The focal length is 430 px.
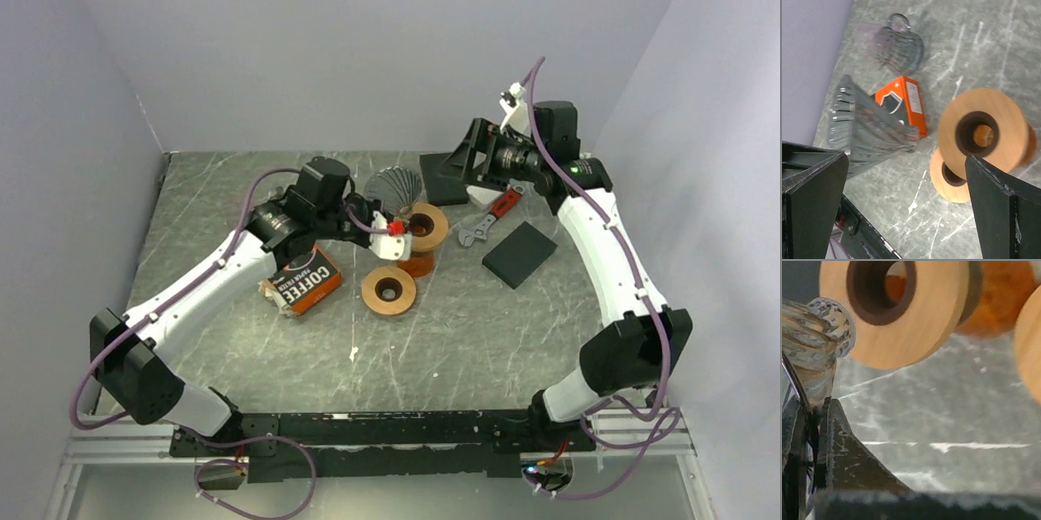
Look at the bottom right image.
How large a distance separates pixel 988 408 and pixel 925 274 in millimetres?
182

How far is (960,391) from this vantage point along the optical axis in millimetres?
424

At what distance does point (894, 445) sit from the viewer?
483mm

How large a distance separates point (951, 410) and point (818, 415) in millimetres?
319

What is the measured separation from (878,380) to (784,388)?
1.047ft

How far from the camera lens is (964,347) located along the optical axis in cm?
41.4

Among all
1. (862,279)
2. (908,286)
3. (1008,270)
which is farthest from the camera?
(1008,270)

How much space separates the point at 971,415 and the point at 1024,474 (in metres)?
0.068

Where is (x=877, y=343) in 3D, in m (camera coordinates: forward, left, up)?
(0.291, 0.024, 0.032)

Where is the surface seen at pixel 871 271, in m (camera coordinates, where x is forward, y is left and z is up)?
(0.300, 0.029, 0.085)

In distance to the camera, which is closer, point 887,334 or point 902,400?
point 887,334

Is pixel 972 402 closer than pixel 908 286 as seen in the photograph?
No

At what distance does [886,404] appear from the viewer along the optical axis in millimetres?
482

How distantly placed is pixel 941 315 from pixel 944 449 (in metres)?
0.212

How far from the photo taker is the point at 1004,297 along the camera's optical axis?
34.7cm

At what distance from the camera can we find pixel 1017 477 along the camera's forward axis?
403 mm

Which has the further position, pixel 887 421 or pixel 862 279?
pixel 887 421

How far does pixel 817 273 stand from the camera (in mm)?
484

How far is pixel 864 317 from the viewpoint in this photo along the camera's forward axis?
294mm

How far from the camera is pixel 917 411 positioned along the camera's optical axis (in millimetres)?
458

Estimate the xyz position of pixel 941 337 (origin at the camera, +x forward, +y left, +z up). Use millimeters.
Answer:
(264, -18, 33)

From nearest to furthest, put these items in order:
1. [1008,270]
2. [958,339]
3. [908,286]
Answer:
1. [908,286]
2. [1008,270]
3. [958,339]

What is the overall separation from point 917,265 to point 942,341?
1.96 inches
